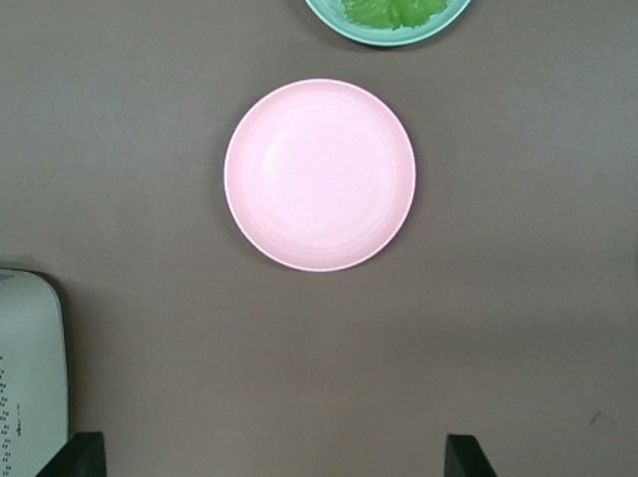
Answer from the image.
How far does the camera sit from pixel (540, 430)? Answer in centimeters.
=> Estimated at 65.6 centimetres.
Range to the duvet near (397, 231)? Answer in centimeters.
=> I can't spot any duvet.
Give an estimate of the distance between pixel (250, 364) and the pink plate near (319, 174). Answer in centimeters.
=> It's about 22.7 centimetres.
